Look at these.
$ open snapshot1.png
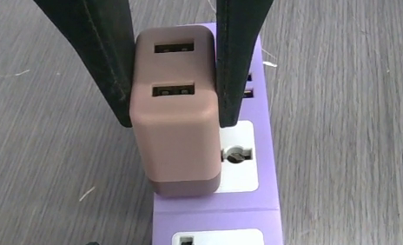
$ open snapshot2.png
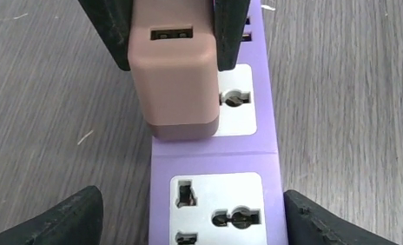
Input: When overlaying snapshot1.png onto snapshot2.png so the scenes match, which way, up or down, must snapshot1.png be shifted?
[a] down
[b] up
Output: b
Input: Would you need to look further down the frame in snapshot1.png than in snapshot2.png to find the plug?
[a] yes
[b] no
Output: a
